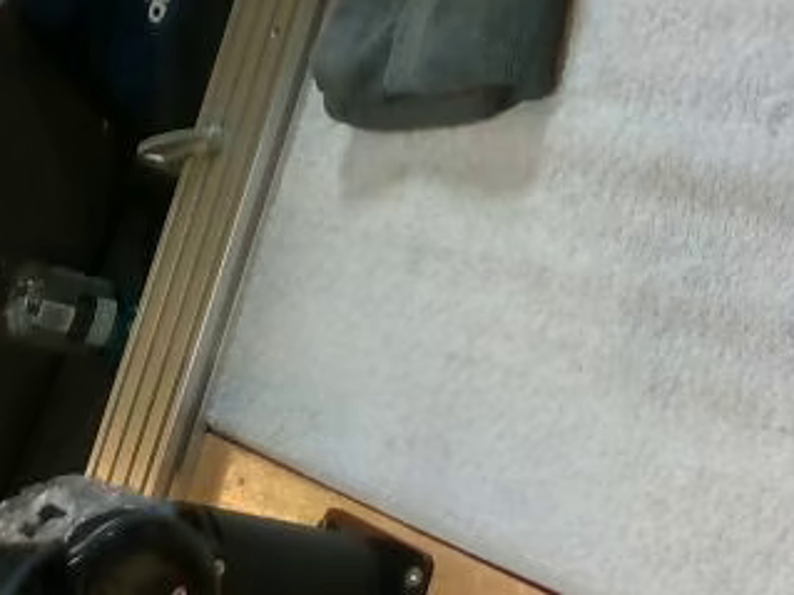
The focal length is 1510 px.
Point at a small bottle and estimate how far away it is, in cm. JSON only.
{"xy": [31, 302], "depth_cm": 131.3}
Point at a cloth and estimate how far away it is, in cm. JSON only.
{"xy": [444, 33], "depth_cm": 63.2}
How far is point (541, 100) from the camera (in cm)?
60.8
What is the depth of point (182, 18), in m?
1.24
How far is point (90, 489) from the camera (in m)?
0.52
